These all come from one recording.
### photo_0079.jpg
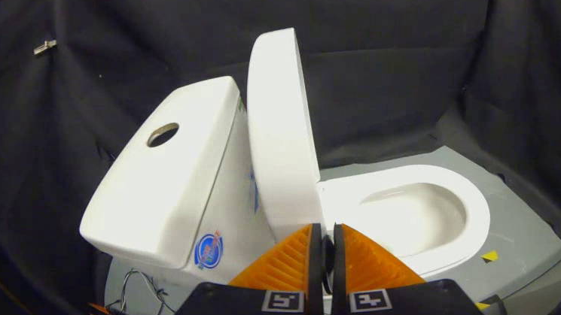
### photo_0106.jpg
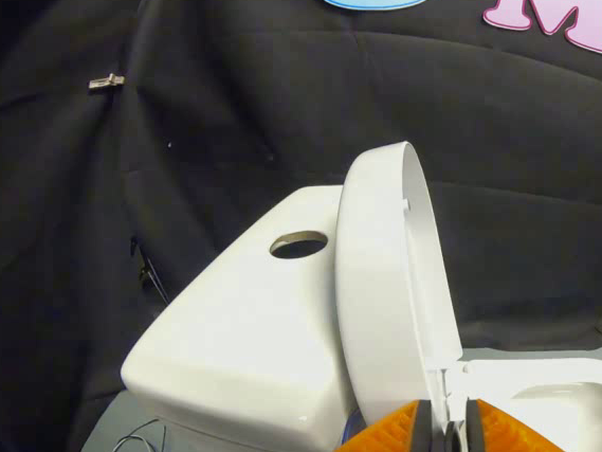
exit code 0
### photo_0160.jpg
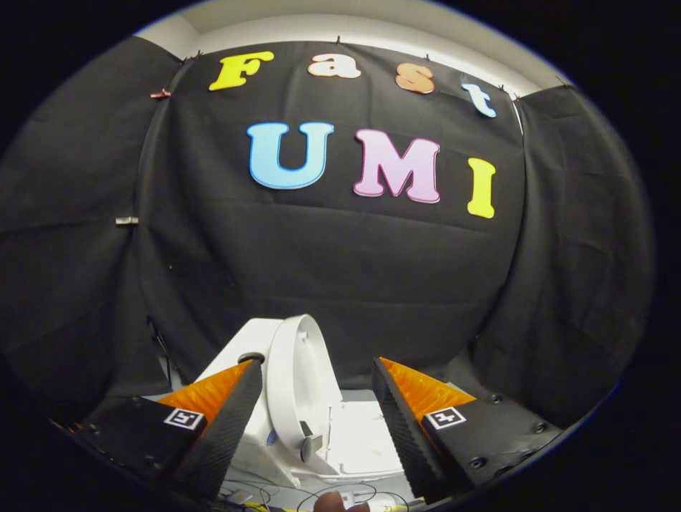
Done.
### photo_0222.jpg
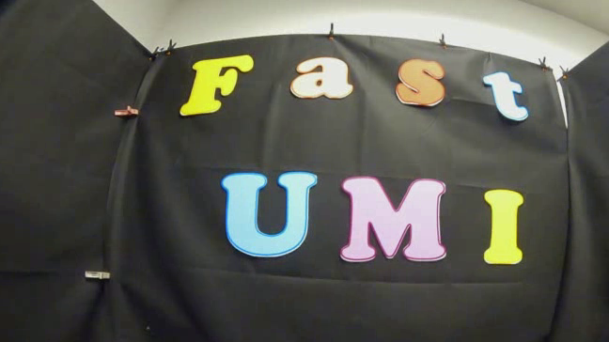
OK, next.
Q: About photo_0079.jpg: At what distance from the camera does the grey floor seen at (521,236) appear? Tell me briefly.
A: I'd estimate 608 mm.
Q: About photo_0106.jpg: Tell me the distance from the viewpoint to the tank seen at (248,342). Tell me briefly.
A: I'd estimate 159 mm.
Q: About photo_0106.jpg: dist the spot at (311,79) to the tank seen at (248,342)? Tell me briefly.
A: Estimated: 714 mm.
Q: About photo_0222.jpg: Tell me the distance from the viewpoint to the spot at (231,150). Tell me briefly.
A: Its depth is about 1134 mm.
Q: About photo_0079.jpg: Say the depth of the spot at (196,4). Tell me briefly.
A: Around 582 mm.
